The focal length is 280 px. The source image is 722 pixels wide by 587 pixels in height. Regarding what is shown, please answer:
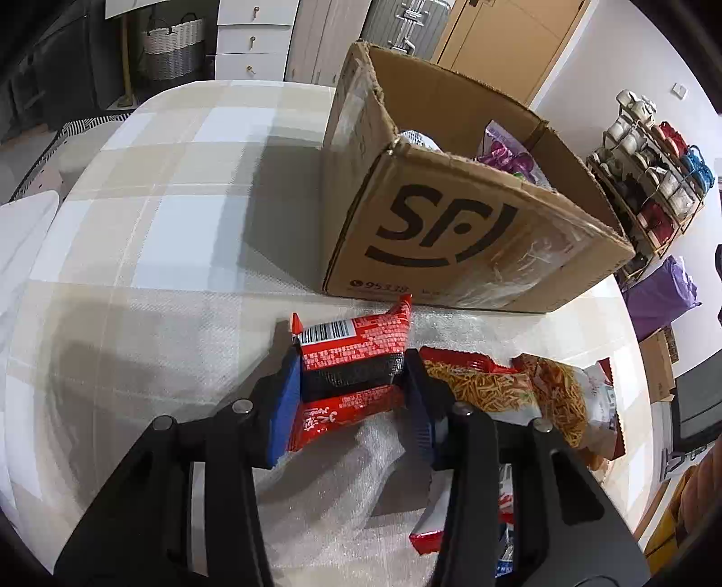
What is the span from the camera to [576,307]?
287mm

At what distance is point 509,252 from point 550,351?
0.583ft

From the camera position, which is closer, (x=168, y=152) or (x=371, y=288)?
(x=371, y=288)

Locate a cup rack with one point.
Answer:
(650,181)

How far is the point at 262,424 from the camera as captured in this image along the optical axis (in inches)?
2.86

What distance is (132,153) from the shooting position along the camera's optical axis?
22.3 centimetres

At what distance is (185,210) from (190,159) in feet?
0.253

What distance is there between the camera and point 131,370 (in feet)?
0.438

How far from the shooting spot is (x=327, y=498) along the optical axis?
0.125 metres

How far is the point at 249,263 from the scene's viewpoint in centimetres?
19.3

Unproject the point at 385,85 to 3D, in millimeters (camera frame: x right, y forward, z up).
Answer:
(27, 189, 166)

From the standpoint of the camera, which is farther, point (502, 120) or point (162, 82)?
point (162, 82)

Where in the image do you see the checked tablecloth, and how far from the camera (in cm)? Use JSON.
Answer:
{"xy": [158, 226], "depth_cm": 19.0}

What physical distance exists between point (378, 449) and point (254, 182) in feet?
0.784

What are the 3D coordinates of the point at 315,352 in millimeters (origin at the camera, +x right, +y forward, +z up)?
(-16, 116, -29)

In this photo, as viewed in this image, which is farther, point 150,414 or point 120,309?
point 120,309

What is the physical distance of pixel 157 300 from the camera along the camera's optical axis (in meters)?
0.163

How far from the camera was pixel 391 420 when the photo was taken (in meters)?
0.158

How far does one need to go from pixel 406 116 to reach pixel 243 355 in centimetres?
22.9

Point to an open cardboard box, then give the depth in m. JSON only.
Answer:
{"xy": [451, 239], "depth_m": 0.132}
